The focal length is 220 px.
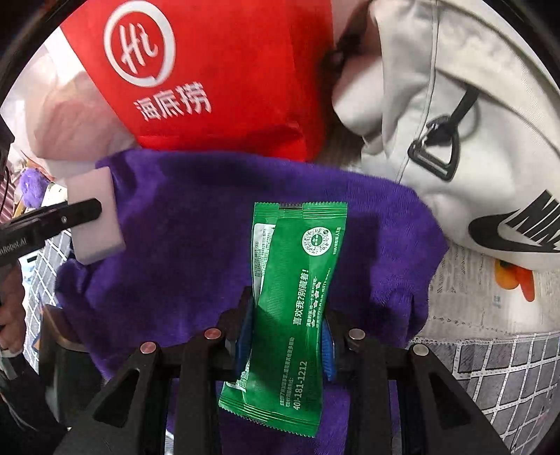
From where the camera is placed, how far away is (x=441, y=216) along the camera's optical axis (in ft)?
0.397

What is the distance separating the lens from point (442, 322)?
0.121 metres

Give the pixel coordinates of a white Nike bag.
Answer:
(472, 139)

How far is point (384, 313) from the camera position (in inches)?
4.30

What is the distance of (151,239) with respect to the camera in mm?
181

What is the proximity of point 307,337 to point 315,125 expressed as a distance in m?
0.147

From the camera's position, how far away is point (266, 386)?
8.0cm

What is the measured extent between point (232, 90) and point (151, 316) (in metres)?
0.183

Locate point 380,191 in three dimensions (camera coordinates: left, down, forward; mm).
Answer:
(-63, -31, 131)

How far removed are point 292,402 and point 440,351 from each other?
115 millimetres

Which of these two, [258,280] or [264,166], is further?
[264,166]

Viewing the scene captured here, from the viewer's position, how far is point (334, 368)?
0.062m

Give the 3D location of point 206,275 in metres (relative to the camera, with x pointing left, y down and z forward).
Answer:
(0.061, 0.029, 0.158)

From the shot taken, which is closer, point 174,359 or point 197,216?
point 174,359

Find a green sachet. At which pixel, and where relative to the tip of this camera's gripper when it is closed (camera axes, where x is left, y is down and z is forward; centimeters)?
[290,298], offset (-0.2, -0.9, -3.2)

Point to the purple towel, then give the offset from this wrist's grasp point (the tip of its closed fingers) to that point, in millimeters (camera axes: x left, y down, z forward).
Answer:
(182, 238), offset (91, -36, 46)

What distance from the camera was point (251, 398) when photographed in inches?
3.14

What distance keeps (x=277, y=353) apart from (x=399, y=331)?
2.67 inches

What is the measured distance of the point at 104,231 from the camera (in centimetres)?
13.8
